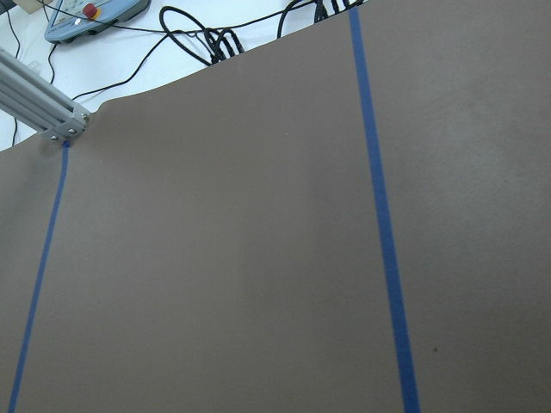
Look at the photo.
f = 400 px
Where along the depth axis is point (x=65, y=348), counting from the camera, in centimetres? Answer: Approximately 41 cm
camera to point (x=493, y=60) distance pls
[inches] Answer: Approximately 13 in
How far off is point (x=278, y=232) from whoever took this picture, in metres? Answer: Approximately 0.36 m
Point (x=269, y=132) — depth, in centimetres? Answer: Approximately 41 cm
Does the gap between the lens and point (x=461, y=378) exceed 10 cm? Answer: Yes
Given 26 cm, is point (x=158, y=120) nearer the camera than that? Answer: No
